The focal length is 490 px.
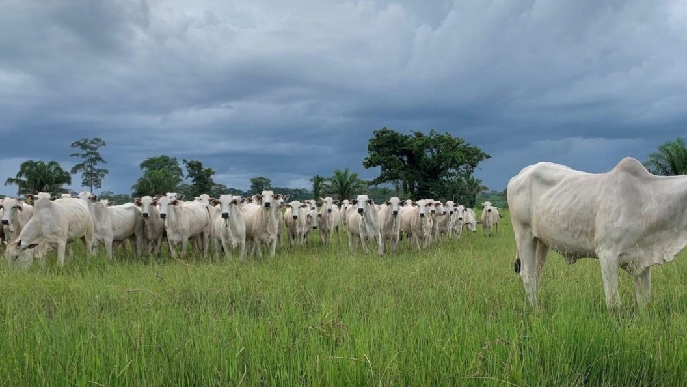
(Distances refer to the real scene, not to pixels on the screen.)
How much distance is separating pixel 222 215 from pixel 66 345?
9.65 metres

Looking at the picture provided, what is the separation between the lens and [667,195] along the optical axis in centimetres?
522

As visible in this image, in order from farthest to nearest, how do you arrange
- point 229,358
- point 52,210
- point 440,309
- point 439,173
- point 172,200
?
point 439,173
point 172,200
point 52,210
point 440,309
point 229,358

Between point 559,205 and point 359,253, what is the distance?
8906mm

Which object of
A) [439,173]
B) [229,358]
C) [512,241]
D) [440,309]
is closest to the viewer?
[229,358]

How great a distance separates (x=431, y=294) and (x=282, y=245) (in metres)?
11.6

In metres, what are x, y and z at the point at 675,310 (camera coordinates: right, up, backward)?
(3.50, -1.23, -5.02)

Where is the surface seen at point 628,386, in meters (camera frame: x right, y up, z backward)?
(1.92, -1.30, -3.23)

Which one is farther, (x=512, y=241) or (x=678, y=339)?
(x=512, y=241)

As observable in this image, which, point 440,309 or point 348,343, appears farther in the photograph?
point 440,309

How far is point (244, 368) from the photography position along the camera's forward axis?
11.1 feet

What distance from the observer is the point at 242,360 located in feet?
11.4

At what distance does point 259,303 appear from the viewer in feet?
21.4

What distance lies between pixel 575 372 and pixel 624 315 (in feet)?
6.45

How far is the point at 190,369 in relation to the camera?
3.30 meters

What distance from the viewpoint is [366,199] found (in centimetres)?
1542

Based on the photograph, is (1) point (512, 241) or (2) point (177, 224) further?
(1) point (512, 241)

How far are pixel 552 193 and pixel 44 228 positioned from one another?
11060 millimetres

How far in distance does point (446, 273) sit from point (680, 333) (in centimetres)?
508

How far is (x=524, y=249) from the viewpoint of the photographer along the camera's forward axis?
6.62 m

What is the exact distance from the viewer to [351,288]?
23.2ft

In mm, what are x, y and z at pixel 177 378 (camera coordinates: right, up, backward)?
(-1057, -1186, -3183)

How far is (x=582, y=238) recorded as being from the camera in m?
5.65
